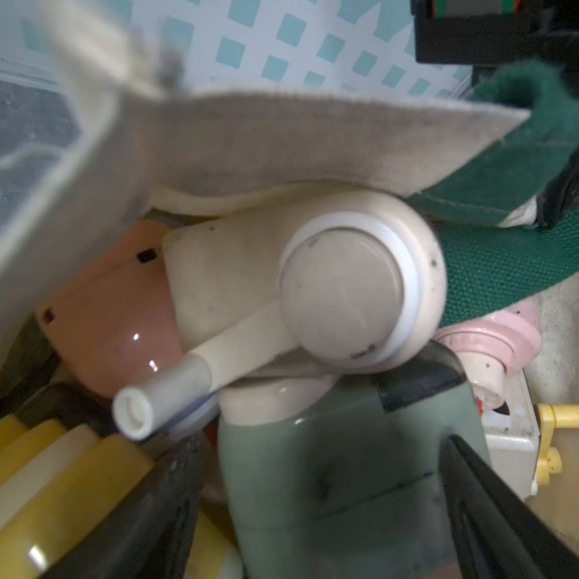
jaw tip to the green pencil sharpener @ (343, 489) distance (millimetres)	9
